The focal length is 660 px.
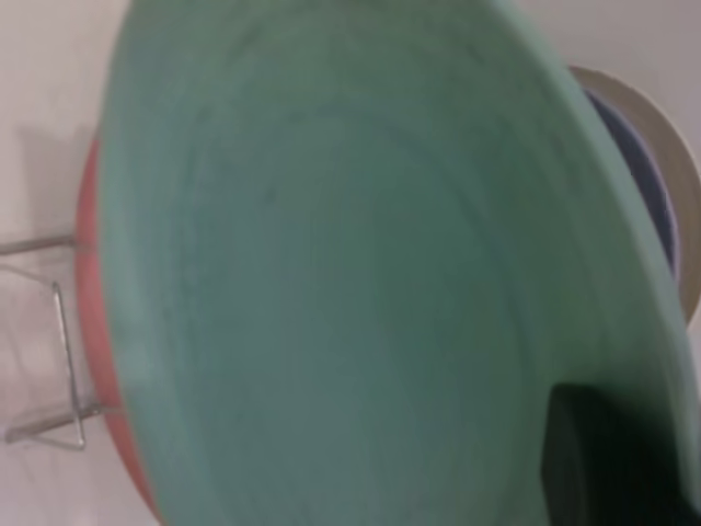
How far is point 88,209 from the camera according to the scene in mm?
318

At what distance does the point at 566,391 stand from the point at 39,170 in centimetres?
28.4

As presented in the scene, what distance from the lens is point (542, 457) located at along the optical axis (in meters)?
0.128

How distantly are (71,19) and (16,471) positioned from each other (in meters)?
0.220

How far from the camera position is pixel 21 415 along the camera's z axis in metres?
0.314

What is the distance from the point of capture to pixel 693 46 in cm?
49.5

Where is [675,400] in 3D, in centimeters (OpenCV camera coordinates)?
(5.5, 2.2, 11.2)

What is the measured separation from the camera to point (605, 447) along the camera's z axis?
0.328 ft

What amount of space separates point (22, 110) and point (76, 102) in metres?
0.026

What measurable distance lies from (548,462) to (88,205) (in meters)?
0.261

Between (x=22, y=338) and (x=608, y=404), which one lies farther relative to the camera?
(x=22, y=338)

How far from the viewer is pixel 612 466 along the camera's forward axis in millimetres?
96

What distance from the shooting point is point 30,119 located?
1.052ft

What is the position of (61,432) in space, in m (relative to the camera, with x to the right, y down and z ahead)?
(-0.137, 0.079, 0.326)

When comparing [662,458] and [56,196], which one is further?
[56,196]

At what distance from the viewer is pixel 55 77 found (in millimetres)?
328

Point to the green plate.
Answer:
[351,285]
